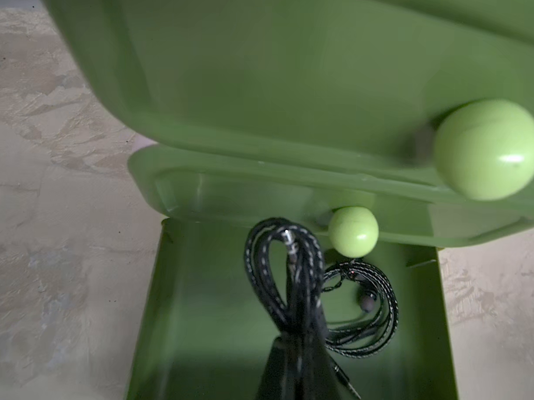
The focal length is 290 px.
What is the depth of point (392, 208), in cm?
13.7
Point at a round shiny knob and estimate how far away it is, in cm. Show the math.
Pixel: (487, 141)
Edges: (489, 100), (489, 200)
Span in the image = 200 - 100 = 100 px
Actual span ≈ 2.2 cm
Depth = focal length · actual span / span in the image = 290 · 2.2 / 100 = 6.4 cm
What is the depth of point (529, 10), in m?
0.049
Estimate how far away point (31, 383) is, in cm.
17.4
